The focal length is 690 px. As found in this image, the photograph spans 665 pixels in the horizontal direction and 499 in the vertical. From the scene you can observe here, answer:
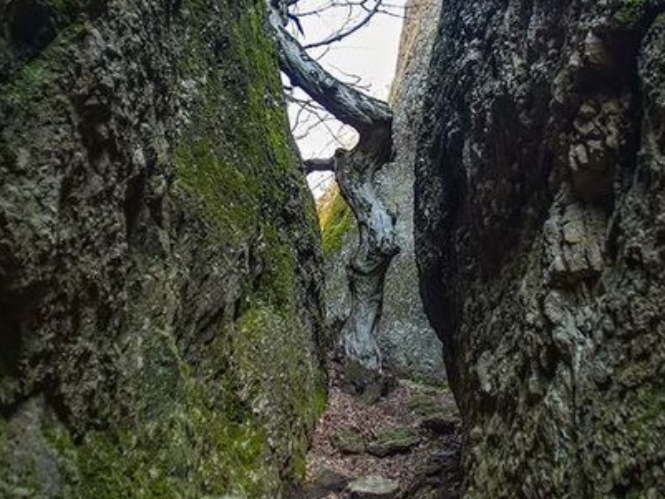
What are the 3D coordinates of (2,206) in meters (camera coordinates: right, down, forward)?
(-1.28, -0.17, 2.73)

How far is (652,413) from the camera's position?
282 cm

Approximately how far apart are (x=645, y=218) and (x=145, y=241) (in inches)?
106

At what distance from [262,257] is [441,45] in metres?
2.91

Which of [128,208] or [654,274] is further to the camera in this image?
[128,208]

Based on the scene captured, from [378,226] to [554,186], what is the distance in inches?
223

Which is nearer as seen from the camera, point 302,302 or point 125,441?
point 125,441

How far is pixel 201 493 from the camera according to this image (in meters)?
4.05

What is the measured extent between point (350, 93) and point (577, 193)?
6.47m

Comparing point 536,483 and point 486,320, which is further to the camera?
point 486,320

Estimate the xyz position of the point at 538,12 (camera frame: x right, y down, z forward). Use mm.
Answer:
(1376, -1588, 4547)

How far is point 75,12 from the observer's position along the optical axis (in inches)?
129

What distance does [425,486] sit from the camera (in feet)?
18.9

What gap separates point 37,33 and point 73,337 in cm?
137

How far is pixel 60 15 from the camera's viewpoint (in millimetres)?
3201

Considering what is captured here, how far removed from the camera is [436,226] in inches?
263

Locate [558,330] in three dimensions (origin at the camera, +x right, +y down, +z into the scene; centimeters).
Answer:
(122, 44, 373)

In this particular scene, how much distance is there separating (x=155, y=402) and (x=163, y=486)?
44cm

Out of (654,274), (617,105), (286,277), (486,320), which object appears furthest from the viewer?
(286,277)

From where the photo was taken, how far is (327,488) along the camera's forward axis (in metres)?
5.94

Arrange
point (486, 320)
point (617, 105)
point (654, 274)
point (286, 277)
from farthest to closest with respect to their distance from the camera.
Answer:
point (286, 277) → point (486, 320) → point (617, 105) → point (654, 274)

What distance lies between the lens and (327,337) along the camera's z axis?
8.53m

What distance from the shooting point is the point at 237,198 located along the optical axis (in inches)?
231
